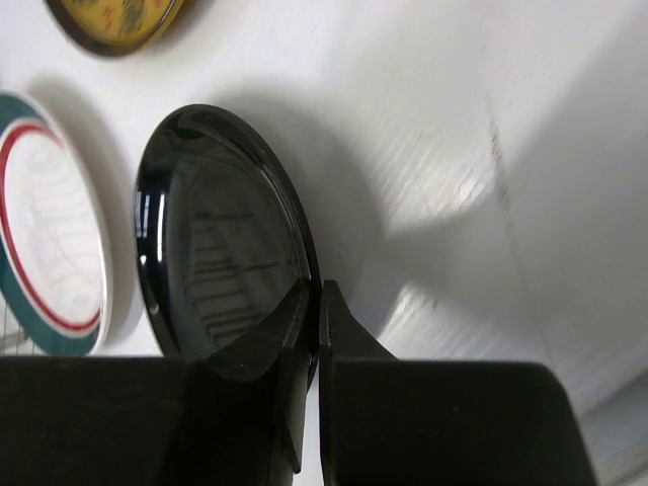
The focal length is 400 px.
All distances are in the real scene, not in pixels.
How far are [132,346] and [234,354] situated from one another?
9.52 inches

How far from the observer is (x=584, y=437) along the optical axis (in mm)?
130

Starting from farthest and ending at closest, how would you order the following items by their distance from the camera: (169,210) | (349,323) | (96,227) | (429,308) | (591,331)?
(96,227) > (169,210) > (429,308) > (591,331) > (349,323)

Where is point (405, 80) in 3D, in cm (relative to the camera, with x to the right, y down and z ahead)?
(2.5, -5.6, 13.8)

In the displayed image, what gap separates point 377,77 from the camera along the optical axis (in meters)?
0.143

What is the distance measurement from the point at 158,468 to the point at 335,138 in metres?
0.142

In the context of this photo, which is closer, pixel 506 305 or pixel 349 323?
pixel 349 323

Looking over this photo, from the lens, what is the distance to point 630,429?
0.405 feet

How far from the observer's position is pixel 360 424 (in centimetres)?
3.0

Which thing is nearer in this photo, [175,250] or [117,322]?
[175,250]

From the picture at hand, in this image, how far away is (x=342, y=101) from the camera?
0.501 ft

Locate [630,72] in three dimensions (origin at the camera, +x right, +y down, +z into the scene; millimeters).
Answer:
(80, -45, 106)

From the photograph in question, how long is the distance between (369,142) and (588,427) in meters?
0.123

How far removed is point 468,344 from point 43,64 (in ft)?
1.041

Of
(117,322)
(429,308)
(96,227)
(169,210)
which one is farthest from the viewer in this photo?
(117,322)

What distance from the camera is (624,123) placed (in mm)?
108

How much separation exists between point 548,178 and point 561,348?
56mm

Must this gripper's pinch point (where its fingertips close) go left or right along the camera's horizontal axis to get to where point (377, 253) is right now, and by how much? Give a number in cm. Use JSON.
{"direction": "right", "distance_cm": 2.3}

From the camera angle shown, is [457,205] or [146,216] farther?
[146,216]

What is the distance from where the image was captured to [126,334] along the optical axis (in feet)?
0.923

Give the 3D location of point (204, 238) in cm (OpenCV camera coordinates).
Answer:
(-6.7, -0.1, 20.7)

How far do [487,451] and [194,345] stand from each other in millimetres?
215

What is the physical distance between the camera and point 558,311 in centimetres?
12.7

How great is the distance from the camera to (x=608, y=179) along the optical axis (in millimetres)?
113

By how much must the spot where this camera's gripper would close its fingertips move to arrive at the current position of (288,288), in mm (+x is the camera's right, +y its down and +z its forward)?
(-14, 2, 24)

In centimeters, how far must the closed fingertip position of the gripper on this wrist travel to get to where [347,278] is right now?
2.3

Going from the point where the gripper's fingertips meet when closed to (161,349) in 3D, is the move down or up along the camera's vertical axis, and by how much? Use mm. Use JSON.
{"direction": "down", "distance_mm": 44}
